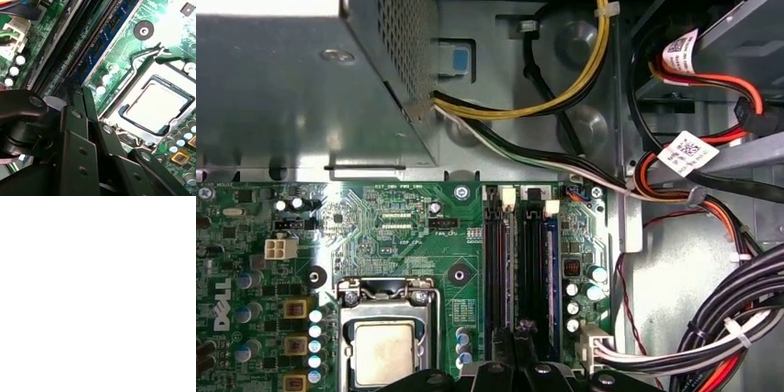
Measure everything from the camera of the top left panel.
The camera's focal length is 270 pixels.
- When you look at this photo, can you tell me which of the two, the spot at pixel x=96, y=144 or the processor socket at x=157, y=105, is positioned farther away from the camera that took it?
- I think the processor socket at x=157, y=105.
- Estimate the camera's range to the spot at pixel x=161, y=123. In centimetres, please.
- About 20.1 centimetres.
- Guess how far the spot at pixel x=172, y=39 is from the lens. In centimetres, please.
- That's 17.7 centimetres.
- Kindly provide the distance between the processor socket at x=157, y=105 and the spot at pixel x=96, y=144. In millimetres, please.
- Best guess: 85 millimetres.
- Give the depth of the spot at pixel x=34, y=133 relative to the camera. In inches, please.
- Approximately 4.3 inches.
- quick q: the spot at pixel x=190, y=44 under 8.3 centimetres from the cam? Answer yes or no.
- No
